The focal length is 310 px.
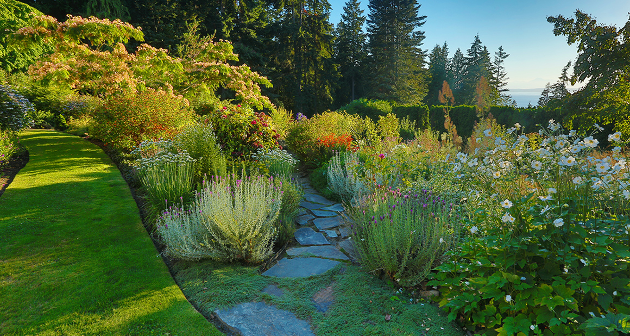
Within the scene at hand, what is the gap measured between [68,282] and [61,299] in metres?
0.22

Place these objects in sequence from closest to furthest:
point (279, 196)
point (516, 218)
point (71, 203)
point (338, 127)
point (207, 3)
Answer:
1. point (516, 218)
2. point (279, 196)
3. point (71, 203)
4. point (338, 127)
5. point (207, 3)

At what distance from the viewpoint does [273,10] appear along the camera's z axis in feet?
80.1

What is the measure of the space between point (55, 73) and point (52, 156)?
217 cm

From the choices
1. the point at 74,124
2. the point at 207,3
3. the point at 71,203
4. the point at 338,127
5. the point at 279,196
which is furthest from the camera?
the point at 207,3

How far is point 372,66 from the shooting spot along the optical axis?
89.1ft

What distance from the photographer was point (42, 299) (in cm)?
238

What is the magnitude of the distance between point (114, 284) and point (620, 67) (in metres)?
7.94

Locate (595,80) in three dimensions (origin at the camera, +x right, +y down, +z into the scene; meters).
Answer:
(5.15, -1.61, 5.56)

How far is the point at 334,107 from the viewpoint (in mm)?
27930

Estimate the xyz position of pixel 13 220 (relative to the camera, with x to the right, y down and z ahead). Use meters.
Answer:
(-3.58, 0.62, 3.69)

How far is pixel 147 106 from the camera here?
656 cm

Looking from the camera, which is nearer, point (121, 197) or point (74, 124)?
point (121, 197)

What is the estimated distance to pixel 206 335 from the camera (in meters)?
2.01

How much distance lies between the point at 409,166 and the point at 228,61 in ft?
61.0

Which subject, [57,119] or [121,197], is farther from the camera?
[57,119]

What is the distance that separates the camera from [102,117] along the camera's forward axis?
22.6 ft

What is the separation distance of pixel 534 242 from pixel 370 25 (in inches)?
1184

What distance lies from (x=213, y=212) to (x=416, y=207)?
2.04 meters

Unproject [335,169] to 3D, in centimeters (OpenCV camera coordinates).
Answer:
(34, 3, 513)

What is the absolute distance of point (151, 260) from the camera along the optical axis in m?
3.01

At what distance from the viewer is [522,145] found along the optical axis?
2004mm

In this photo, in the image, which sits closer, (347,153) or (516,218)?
(516,218)
